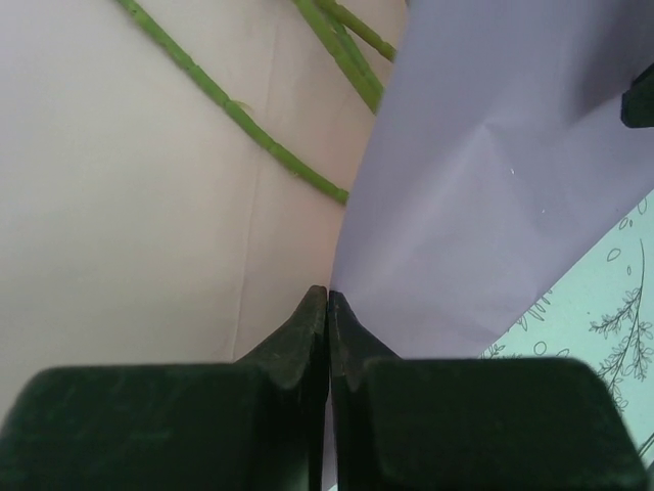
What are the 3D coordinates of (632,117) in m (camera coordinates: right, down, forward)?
(0.114, -0.048, 0.146)

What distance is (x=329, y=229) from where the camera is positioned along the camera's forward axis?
6.17 inches

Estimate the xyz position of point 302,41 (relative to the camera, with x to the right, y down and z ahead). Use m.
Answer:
(-0.008, -0.082, 0.160)

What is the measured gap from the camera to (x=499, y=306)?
0.555 ft

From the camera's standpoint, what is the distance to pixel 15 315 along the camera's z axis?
0.13 metres

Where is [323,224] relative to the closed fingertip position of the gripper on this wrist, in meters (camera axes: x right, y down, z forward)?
(-0.001, -0.027, 0.007)

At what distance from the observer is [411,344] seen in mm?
159

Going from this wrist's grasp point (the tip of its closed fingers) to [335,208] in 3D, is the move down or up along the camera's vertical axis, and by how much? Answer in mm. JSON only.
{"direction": "up", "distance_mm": 34}

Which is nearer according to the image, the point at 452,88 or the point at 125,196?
the point at 125,196

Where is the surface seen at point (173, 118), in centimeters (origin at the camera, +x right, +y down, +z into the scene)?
(-5.5, -4.7, 14.7)

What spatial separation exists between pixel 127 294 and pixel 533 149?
172mm

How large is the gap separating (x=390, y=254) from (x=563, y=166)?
89 mm

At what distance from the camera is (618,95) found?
0.575ft

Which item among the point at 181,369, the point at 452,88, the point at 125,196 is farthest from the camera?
the point at 452,88

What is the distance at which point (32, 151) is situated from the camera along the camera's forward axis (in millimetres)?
136

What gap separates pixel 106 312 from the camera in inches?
5.40

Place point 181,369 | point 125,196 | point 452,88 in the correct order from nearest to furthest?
point 181,369 < point 125,196 < point 452,88

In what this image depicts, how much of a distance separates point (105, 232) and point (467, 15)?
0.16 meters

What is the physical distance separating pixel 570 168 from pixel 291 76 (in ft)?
0.42

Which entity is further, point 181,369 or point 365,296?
point 365,296

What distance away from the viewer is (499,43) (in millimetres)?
165

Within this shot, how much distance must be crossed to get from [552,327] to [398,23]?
149 mm

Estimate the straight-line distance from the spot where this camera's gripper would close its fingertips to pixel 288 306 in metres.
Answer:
0.01

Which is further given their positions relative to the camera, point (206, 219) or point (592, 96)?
point (592, 96)

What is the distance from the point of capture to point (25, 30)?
138 mm

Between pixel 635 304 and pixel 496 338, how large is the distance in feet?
0.25

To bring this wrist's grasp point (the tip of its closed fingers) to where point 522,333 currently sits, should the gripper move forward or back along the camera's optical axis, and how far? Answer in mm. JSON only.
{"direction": "forward", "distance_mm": 23}
